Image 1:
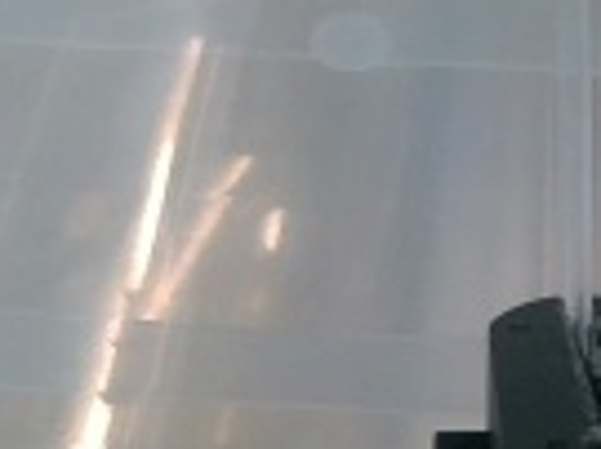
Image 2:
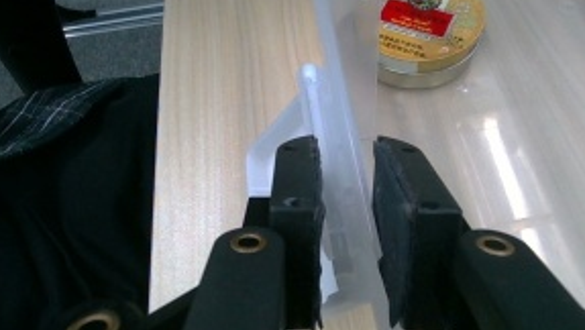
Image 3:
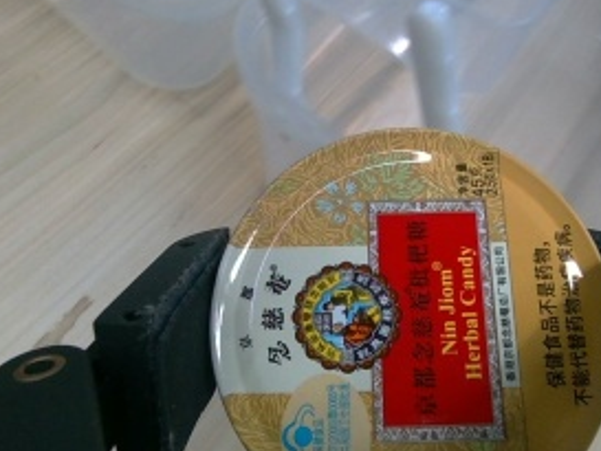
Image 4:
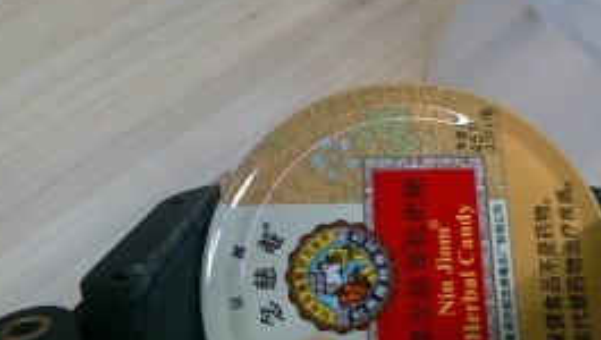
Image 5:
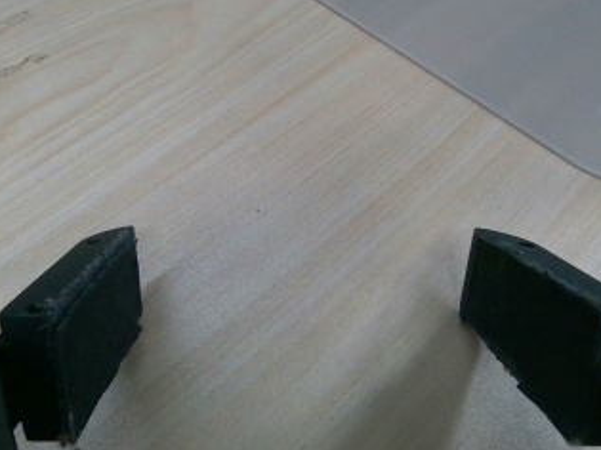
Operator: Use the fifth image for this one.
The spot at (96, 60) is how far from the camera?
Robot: ~141 mm.
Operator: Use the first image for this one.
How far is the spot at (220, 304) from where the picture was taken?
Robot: ~258 mm.
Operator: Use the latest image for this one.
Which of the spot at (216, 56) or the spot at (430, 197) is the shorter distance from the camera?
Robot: The spot at (430, 197).
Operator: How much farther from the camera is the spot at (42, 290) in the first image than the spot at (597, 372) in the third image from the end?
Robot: 194 mm.
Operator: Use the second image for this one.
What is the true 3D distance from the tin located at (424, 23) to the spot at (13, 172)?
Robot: ~280 mm.
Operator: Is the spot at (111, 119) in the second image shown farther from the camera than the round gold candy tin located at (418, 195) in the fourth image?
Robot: Yes.
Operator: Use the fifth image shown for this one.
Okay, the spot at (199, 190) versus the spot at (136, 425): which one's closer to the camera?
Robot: The spot at (136, 425).
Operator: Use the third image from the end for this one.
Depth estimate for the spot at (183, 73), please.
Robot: ~275 mm.
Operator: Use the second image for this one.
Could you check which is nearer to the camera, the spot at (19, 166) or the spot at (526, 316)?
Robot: The spot at (526, 316).
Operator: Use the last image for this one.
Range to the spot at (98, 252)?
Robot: ~75 mm.
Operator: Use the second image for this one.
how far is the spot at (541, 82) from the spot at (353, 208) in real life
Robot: ~190 mm.
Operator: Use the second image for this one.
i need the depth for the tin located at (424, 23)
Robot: ~225 mm.
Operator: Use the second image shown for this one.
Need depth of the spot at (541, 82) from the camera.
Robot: ~230 mm.
